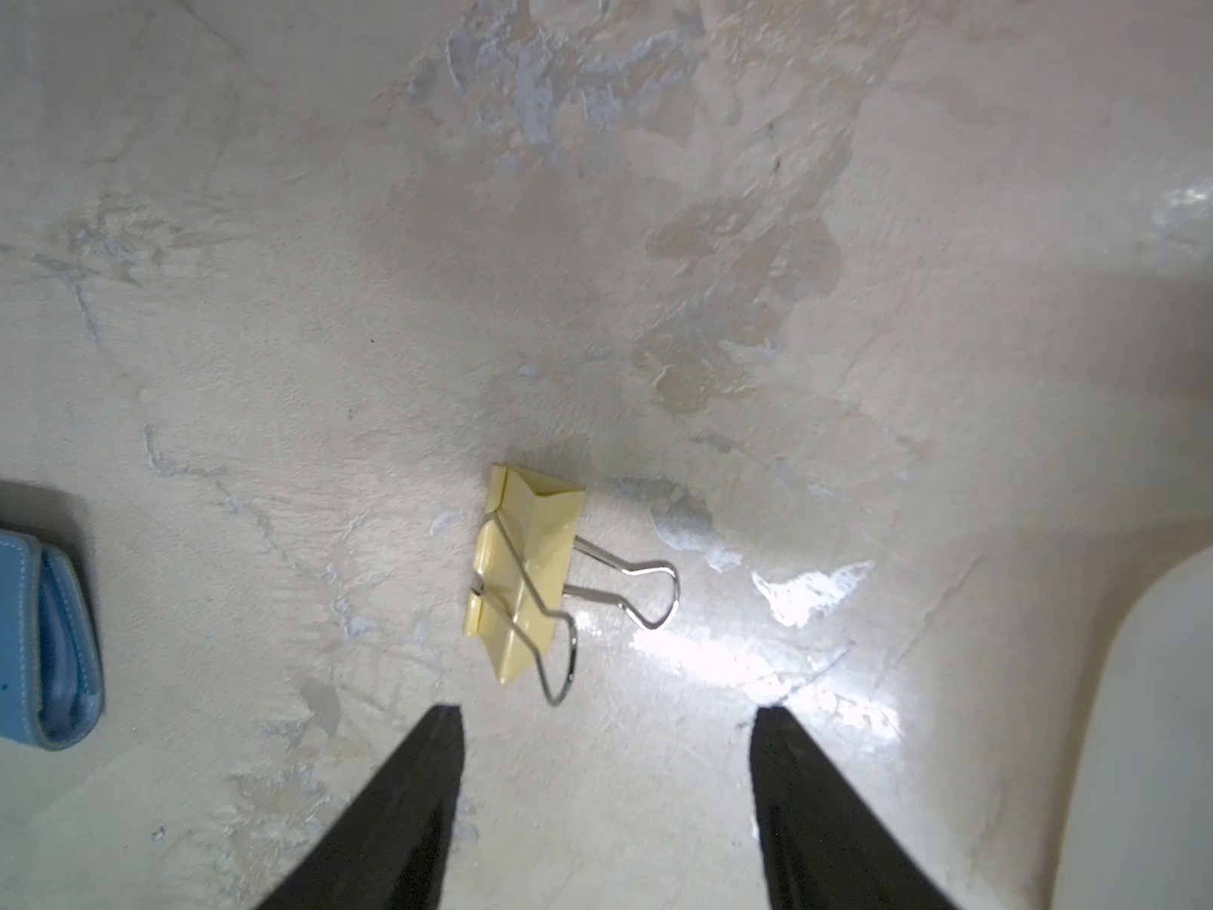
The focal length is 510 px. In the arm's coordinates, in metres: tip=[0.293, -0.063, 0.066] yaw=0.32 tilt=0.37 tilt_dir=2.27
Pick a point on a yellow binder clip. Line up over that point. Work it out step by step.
Yellow binder clip: at (531, 509)
Going straight down, the gripper lands at: (638, 602)
Error right in the picture ≈ -0.028 m
Error up in the picture ≈ 0.028 m
Picture right, in the arm's axes = (cos(yaw), sin(yaw)) = (cos(0.32), sin(0.32)) = (0.949, 0.315)
Picture up, in the arm's axes = (-sin(yaw), cos(yaw)) = (-0.315, 0.949)
Move = error right × picture right + error up × picture up = -0.028 × (0.949, 0.315) + 0.028 × (-0.315, 0.949) = (-0.035, 0.018) m
Target = tip + move = (0.293, -0.063) + (-0.035, 0.018) = (0.258, -0.045) m
Length of the move = √((-0.035)² + 0.018²) = 0.039 m
Lined up before the move (within 0.02 m)? 0.039 ≥ 0.02, so no
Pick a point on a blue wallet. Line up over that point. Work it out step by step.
Blue wallet: at (21, 589)
Going straight down, the gripper lands at: (638, 602)
Error right in the picture ≈ -0.203 m
Error up in the picture ≈ -0.004 m
Picture right, in the arm's axes = (cos(yaw), sin(yaw)) = (cos(0.32), sin(0.32)) = (0.949, 0.315)
Picture up, in the arm's axes = (-sin(yaw), cos(yaw)) = (-0.315, 0.949)
Move = error right × picture right + error up × picture up = -0.203 × (0.949, 0.315) + (-0.004) × (-0.315, 0.949) = (-0.191, -0.068) m
Target = tip + move = (0.293, -0.063) + (-0.191, -0.068) = (0.102, -0.131) m
Length of the move = √((-0.191)² + (-0.068)²) = 0.203 m
Lined up before the move (within 0.02 m)? 0.203 ≥ 0.02, so no
